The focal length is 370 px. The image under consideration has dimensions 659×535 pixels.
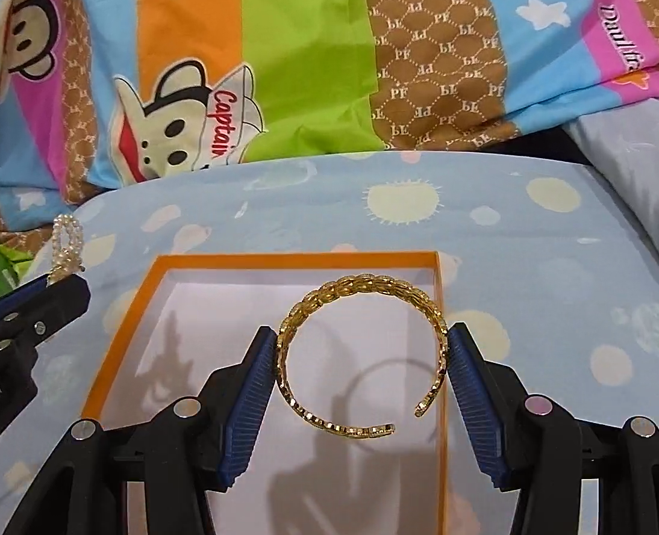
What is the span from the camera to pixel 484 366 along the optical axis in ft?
0.285

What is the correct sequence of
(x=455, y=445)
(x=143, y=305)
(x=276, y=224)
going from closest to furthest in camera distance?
(x=455, y=445) < (x=143, y=305) < (x=276, y=224)

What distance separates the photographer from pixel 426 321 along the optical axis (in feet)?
0.720

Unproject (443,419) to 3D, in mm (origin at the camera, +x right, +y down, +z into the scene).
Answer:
(51, 71, 158)

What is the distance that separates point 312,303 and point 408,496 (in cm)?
11.0

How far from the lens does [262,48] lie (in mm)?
352

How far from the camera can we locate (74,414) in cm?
21.4

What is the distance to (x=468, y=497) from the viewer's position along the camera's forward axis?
14.7 cm

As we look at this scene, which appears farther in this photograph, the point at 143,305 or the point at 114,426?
the point at 143,305

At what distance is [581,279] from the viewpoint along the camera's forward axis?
215mm

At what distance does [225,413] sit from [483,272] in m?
0.208

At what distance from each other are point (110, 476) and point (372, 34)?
1.369 feet

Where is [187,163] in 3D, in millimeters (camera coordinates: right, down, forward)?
(-168, -118, 403)

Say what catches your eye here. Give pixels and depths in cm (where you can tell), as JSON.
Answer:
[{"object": "light blue sheet", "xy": [542, 260], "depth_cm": 23.4}, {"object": "gold open bangle", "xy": [361, 356]}, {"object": "orange box", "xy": [301, 260], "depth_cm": 24.5}]

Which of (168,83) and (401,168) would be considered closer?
(401,168)

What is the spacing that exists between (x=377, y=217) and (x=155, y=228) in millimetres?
214

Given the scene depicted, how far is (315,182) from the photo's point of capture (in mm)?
338

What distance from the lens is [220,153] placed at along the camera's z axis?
1.311 feet
